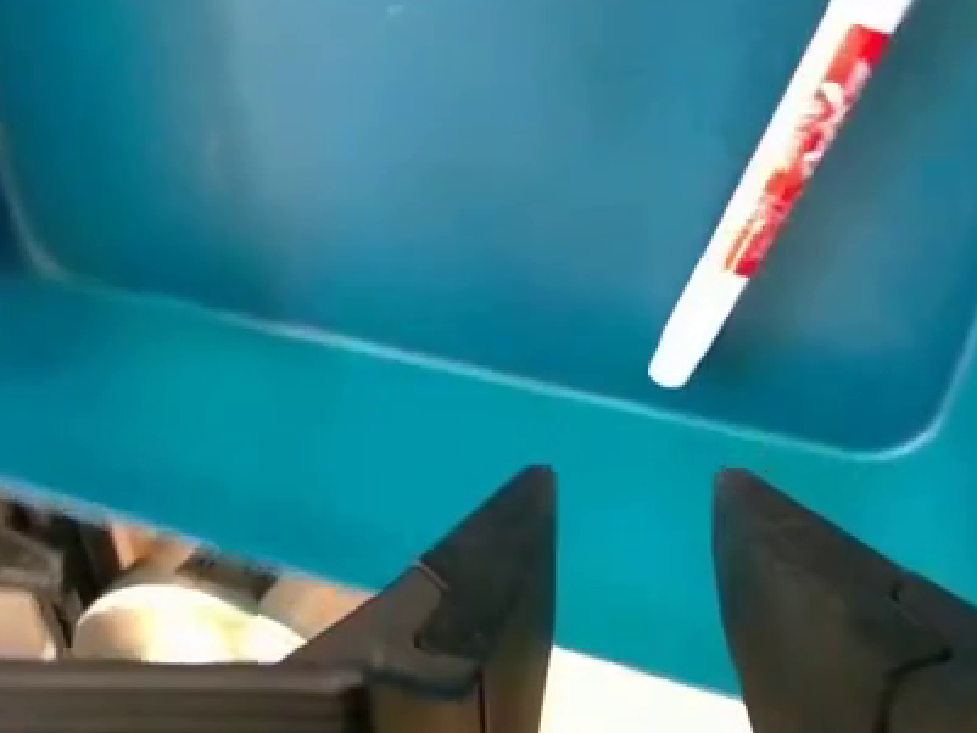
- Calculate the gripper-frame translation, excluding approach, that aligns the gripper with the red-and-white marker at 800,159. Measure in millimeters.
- It needs 29 mm to the right and 43 mm up.
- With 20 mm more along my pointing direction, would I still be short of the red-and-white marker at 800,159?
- Yes
